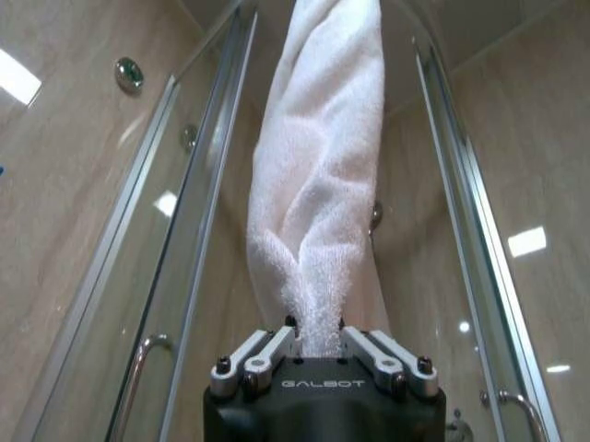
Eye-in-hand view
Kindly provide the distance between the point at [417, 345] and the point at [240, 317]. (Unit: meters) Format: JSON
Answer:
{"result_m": 0.653}
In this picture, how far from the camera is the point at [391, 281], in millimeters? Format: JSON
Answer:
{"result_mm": 1182}
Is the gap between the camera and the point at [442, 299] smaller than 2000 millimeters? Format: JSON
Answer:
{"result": true}
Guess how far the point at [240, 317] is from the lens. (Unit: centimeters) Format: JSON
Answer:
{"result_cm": 118.3}
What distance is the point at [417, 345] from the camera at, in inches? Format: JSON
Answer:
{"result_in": 39.9}
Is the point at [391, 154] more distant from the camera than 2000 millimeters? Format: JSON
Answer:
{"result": false}
